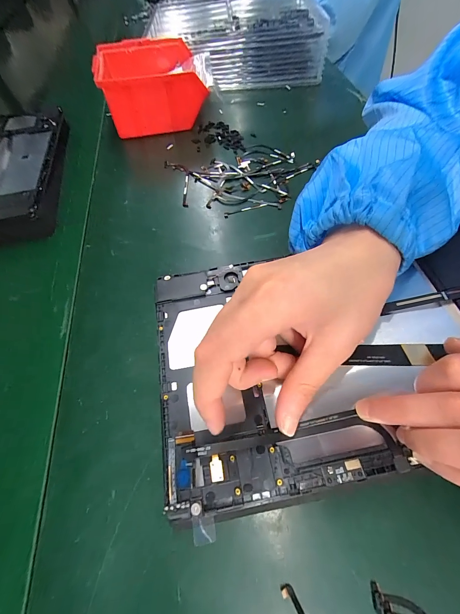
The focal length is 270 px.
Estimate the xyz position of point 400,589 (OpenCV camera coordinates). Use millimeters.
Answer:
(84, 139, 131)

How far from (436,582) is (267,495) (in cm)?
9.4

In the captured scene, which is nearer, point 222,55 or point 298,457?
point 298,457

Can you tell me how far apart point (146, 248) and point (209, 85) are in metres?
0.23

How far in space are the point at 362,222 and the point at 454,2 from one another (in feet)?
4.07

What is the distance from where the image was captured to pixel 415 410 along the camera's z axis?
0.418ft

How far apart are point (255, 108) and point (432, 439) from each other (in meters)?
0.46

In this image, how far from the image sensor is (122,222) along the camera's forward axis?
287mm

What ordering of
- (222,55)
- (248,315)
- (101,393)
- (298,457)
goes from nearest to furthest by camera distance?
(248,315)
(298,457)
(101,393)
(222,55)

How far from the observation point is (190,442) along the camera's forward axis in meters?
0.14

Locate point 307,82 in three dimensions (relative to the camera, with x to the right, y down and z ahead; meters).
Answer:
(0.120, -0.348, 0.414)

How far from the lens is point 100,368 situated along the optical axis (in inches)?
7.91

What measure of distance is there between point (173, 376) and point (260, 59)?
0.47 metres

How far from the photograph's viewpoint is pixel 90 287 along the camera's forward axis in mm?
241

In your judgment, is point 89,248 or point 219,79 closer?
point 89,248

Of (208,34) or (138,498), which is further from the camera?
(208,34)

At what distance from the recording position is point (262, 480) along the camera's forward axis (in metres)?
0.14

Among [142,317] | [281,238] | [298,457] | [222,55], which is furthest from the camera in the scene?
[222,55]

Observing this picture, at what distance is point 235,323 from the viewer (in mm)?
116

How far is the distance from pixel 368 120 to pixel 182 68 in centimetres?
27.2

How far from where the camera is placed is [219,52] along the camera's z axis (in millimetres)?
379

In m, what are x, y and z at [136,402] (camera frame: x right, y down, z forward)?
(-0.065, 0.066, 0.186)

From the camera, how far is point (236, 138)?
34.9 centimetres
